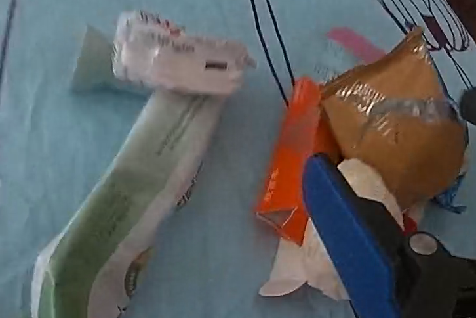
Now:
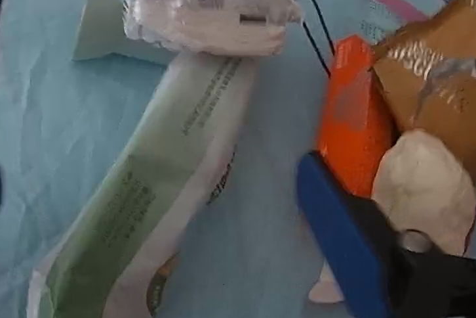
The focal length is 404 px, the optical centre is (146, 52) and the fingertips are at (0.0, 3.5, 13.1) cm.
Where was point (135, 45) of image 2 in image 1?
[122, 81]
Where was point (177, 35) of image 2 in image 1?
[155, 76]
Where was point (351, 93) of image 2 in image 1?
[302, 124]
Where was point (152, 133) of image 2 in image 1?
[132, 153]
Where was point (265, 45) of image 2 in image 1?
[225, 86]
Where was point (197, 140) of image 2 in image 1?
[167, 160]
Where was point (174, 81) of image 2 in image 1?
[152, 112]
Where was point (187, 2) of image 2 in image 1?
[163, 50]
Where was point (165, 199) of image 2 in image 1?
[141, 206]
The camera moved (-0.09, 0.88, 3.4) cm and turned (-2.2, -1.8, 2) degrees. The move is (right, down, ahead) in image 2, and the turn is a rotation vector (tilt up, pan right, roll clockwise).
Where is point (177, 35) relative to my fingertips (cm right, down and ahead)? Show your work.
In image 1: (155, 76)
Lens distortion: small
Corrected for the turn = (155, 76) rotated by (2.2, 1.8, -2) degrees = (168, 60)
Shift in y = 60 - 35 = 25 px
Pixels from centre = 60 - 52 = 8 px
Depth = (focal length × move down - pixels from centre × move ahead) / shift = (404 × 0.88 - 8 × 3.4) / 25 = (355.52 - 27.2) / 25 = 328.32 / 25 = 13.1 cm
Right of the camera = (x - centre x) × depth / focal length = (177 - 146) × 13.1 / 404 = 1.0 cm
Down from the camera = (y - centre y) × depth / focal length = (35 - 52) × 13.1 / 404 = -0.6 cm
Offset = (right, down, depth) - fingertips = (1.0, -0.6, 13.1) - (0.0, 3.5, 13.1) = (1.0, -4.1, 0.0) cm
If I closed now, would that point be between the fingertips? no
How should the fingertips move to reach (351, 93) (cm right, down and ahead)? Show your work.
In image 1: (302, 124)
Lens distortion: too large to triangulate
Depth ≈ 15.1 cm
Right of the camera ≈ 8.5 cm
Down from the camera ≈ 1.7 cm
Offset = (right, down, depth) - fingertips = (8.5, 1.7, 15.1) - (0.0, 3.5, 13.1) = (8.5, -1.8, 2.0) cm
If I closed now, would that point be between the fingertips? no
